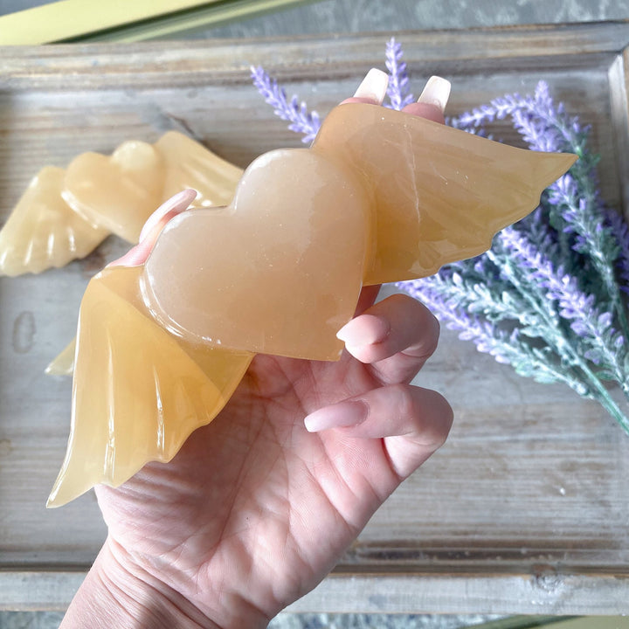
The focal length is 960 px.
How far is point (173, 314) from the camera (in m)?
0.26
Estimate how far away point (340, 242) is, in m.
0.26
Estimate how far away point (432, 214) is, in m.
0.27
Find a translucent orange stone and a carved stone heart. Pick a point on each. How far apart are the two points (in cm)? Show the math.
Translucent orange stone: pixel (276, 274), depth ≈ 25.9 cm
Carved stone heart: pixel (267, 261), depth ≈ 25.9 cm
Offset across the image ≈ 0.4 cm
Depth offset = 25.9 − 25.9 = 0.0 cm
Distance = √(offset across the image² + depth offset²) = √(0.4² + 0.0²) = 0.4 cm
